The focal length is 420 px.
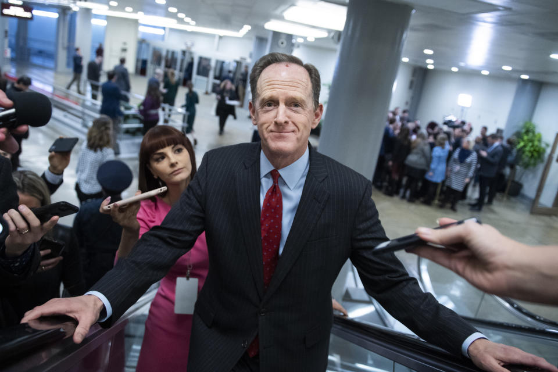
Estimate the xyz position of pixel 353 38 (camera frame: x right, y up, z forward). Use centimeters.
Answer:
(76, 151, 435)

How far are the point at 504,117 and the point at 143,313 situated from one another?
16.5m

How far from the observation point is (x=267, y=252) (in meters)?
1.50

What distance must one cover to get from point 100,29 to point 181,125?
5279 cm

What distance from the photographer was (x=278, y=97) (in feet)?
5.02

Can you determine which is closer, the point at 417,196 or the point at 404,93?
the point at 417,196

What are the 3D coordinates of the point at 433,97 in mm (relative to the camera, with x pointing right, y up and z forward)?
(7470, 4263, 20516)

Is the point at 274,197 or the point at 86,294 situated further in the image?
the point at 274,197

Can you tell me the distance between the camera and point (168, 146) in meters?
2.34

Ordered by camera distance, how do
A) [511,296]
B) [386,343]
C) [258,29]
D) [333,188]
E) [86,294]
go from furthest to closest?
[258,29]
[386,343]
[333,188]
[86,294]
[511,296]

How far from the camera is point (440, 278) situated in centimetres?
635

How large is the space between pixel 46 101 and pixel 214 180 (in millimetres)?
754

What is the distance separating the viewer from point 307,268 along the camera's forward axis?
1.47 m

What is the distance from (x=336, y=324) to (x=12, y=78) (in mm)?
15388

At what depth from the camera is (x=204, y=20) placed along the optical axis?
13.8 metres

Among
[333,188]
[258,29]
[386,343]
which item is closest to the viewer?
[333,188]

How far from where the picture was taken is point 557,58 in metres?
7.93

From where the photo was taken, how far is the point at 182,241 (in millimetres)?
1499

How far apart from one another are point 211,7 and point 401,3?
20.0 ft

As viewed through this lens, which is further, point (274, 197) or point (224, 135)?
point (224, 135)

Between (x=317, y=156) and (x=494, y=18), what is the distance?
4.29 metres

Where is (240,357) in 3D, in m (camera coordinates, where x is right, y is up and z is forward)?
(-0.14, -0.63, 1.55)

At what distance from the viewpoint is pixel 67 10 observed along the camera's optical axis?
2336 centimetres
